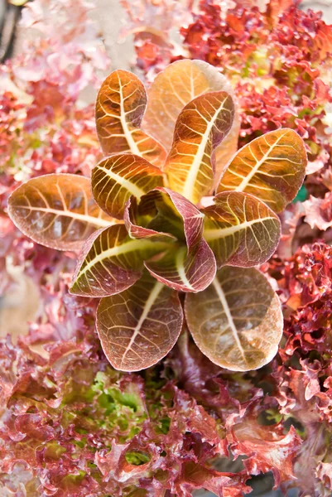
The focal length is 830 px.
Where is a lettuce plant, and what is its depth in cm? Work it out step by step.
Location: (172, 222)
Edge pixels: (157, 78), (217, 364)
Size in the image = sqrt((217 - 157)^2 + (364 - 78)^2) = 292 px
Actual size: about 18.0 cm
Distance = focal length * actual size / size in the image = 830 * 18.0 / 292 = 51.2 cm
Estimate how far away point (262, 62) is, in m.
0.595
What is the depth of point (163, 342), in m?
0.507
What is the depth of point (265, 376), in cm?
55.7
